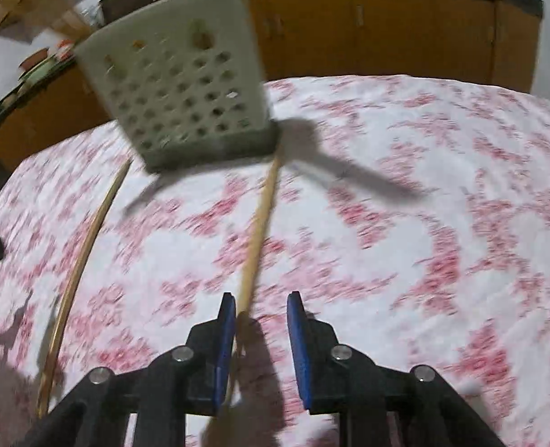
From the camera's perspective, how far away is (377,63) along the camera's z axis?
3.760 ft

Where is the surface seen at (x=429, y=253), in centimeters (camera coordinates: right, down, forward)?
(9.0, 1.6, 14.3)

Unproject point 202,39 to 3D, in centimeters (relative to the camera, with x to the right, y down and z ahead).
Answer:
(-4.6, -12.2, 14.9)

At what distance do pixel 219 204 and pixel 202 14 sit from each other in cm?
13.4

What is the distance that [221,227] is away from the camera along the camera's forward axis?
18.3cm

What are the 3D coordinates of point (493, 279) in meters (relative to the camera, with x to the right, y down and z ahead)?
(0.128, 0.031, 0.122)

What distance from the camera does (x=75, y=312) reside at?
157mm

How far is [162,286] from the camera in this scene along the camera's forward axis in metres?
0.160

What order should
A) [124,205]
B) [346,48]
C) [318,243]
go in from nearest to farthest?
[318,243]
[124,205]
[346,48]

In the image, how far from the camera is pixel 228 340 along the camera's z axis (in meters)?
0.093

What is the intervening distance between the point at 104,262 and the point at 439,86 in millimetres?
408

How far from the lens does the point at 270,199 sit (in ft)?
0.625

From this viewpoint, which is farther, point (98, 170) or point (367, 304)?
point (98, 170)

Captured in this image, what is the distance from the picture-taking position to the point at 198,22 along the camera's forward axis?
13.8cm

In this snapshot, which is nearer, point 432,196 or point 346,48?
point 432,196

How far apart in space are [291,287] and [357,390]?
0.281 ft

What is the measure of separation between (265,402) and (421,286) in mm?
99

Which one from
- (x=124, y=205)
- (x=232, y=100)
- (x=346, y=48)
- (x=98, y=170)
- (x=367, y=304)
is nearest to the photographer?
(x=367, y=304)

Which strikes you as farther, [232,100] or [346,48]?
[346,48]

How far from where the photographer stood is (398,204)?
0.170 meters

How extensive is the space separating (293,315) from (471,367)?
97 millimetres

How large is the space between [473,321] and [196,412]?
0.445ft

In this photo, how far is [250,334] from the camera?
0.436ft
